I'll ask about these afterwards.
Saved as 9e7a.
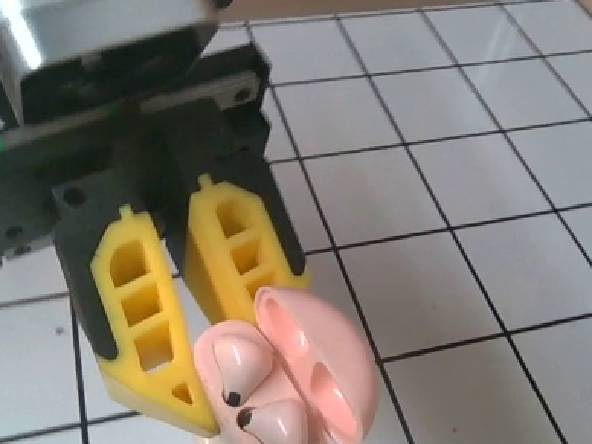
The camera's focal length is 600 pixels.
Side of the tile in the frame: right.
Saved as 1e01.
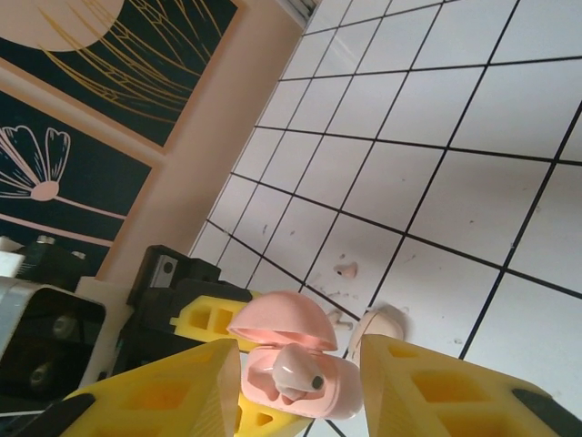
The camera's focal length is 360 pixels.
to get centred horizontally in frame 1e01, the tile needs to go left.
